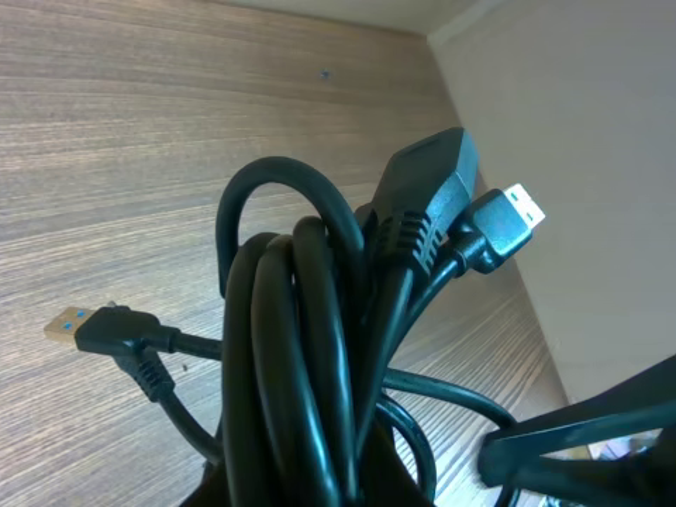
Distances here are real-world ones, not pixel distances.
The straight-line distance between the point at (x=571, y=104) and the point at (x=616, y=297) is 32.1 centimeters.
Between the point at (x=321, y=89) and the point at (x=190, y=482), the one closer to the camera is the point at (x=190, y=482).
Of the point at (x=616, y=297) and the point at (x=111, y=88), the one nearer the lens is the point at (x=111, y=88).
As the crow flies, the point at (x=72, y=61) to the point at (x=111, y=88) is 3.7 centimeters.
